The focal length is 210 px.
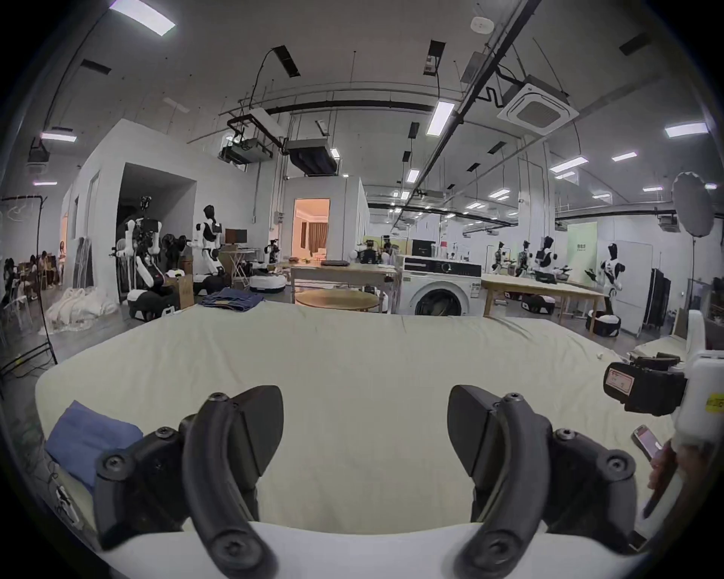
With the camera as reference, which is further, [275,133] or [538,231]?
[538,231]

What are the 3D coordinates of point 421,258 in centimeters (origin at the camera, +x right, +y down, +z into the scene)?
(40.1, -21.1, 139.9)

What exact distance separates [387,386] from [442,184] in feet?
31.028

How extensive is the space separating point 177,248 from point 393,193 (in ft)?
25.091

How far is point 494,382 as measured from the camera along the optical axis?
44.1 cm

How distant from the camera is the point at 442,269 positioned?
138.3 cm

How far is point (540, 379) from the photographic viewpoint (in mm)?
425

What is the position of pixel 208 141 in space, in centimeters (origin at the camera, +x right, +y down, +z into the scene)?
(-406.3, -393.7, 379.9)

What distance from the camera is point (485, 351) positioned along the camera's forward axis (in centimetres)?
62.7

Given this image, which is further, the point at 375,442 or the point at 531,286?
the point at 531,286

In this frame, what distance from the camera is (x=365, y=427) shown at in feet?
1.039

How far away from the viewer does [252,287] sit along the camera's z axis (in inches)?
142.11

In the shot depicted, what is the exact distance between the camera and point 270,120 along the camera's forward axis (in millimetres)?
3036

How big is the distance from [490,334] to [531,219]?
21.695ft

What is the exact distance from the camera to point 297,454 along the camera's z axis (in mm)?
244

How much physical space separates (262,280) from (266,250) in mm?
547

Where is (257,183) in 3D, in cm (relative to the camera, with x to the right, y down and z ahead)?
(-302.5, -309.4, 525.7)

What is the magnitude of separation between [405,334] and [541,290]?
1400 mm

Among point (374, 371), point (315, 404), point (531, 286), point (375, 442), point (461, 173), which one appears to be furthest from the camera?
point (461, 173)

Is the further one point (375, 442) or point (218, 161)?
point (218, 161)

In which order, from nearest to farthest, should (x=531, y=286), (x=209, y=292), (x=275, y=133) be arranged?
(x=531, y=286), (x=209, y=292), (x=275, y=133)

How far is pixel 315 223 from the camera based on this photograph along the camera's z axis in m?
6.604

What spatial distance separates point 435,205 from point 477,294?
7.650 metres
